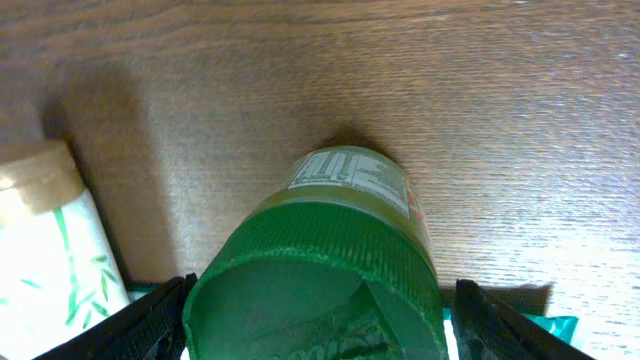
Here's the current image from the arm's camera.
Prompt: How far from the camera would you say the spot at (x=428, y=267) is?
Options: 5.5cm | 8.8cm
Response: 8.8cm

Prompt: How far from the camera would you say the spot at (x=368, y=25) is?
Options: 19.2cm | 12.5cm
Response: 12.5cm

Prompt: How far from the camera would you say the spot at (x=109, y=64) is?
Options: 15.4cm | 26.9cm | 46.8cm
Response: 15.4cm

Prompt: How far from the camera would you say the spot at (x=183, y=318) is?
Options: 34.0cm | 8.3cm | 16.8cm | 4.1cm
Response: 8.3cm

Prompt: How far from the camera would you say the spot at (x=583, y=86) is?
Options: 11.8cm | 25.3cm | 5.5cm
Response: 11.8cm

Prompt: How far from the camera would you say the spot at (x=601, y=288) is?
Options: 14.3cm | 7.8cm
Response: 14.3cm

